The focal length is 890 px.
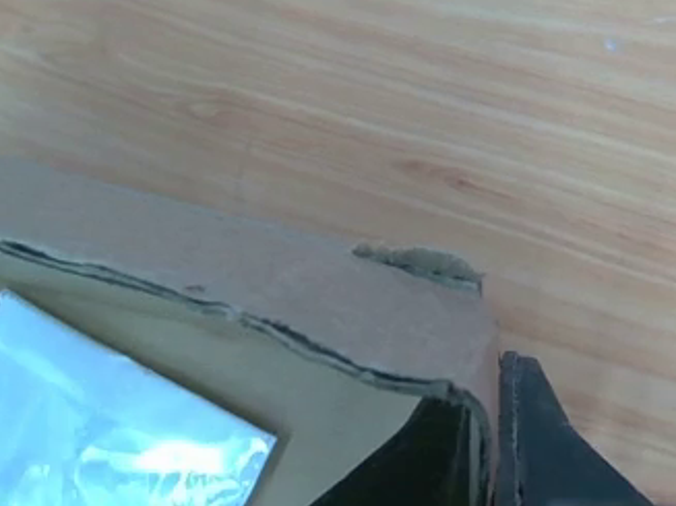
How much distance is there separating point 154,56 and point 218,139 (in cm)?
3.8

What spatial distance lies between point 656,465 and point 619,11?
146 mm

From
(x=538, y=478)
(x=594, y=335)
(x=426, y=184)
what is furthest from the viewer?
(x=426, y=184)

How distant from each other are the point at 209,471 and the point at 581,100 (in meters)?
0.160

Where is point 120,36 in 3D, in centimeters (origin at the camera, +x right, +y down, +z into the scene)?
(-7.1, -7.3, 31.5)

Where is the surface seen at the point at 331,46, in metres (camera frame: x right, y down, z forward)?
(-0.001, -0.068, 0.298)

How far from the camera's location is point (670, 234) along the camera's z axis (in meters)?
0.260

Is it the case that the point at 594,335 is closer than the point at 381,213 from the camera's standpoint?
Yes

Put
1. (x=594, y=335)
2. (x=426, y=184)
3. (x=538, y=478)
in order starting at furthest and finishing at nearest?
(x=426, y=184) → (x=594, y=335) → (x=538, y=478)

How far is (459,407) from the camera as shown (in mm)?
116

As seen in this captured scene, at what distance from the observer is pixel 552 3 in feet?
0.939

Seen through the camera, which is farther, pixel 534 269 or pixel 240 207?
pixel 240 207

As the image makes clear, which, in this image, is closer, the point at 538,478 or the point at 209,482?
the point at 538,478

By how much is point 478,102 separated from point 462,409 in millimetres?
184

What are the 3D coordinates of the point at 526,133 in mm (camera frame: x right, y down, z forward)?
(60, -38, 277)

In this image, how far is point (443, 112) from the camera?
0.284 m

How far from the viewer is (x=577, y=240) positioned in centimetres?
26.5

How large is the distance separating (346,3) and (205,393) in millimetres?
135

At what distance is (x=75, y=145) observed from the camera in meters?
0.308

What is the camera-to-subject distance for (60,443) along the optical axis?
0.271m

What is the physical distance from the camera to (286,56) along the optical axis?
30.1 centimetres

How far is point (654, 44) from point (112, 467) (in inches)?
8.28

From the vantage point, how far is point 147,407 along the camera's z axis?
0.266 meters
